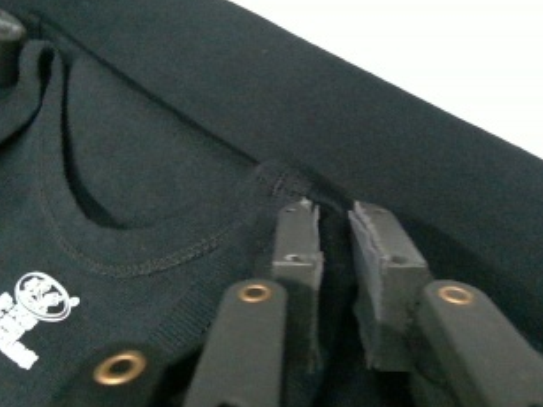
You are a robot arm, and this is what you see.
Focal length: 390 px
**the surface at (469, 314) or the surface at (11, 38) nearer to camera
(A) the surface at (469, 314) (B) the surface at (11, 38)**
(A)

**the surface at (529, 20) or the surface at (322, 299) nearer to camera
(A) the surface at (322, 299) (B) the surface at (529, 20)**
(A)

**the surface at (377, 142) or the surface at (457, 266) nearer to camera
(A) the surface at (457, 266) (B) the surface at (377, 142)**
(A)

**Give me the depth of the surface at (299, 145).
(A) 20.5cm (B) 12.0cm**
(B)

